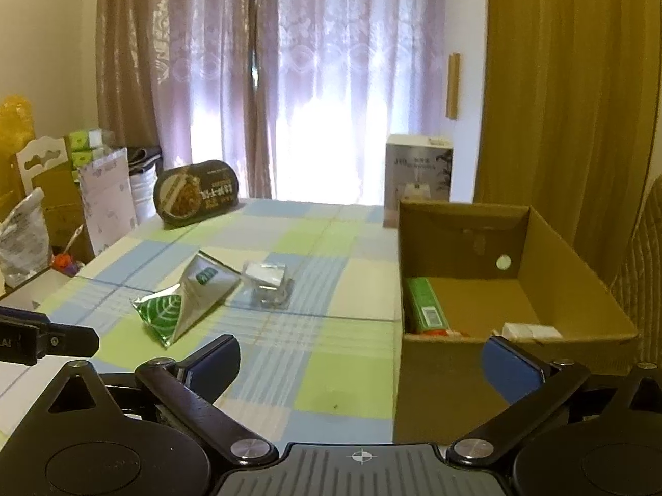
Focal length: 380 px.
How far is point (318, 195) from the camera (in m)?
1.769
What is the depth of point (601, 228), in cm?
88.6
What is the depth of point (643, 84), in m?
0.709
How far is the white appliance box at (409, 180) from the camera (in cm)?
74.8
